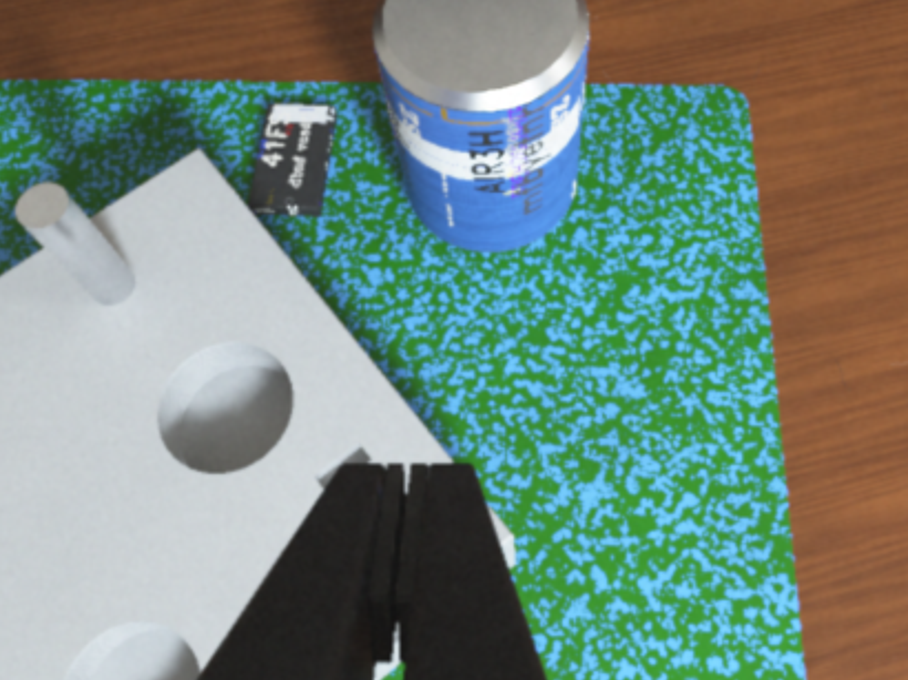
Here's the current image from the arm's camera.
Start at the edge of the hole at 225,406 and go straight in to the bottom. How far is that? 0.9 inches
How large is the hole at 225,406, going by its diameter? 1.8 inches
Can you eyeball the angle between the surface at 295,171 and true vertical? 90 degrees
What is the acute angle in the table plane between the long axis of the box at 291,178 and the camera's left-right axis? 86 degrees
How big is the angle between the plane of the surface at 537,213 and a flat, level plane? 90 degrees
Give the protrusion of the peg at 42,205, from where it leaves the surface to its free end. 2.3 inches
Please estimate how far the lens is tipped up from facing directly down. 22 degrees
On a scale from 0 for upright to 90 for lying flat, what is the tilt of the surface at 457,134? 0 degrees
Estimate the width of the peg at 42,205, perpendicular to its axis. 0.6 inches
